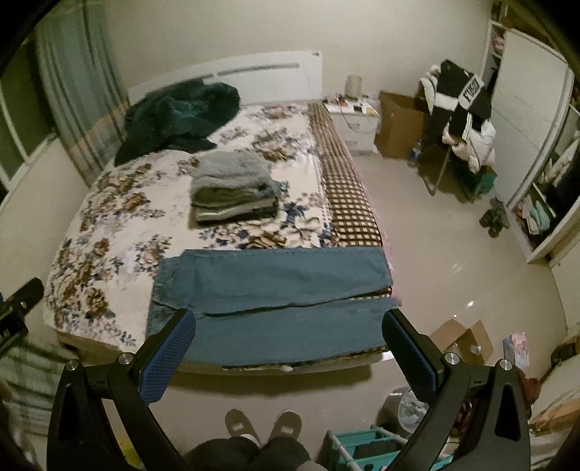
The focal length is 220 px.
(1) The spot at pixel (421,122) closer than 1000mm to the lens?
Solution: no
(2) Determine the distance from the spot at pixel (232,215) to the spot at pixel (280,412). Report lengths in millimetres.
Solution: 890
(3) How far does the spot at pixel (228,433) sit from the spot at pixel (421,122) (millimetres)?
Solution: 2459
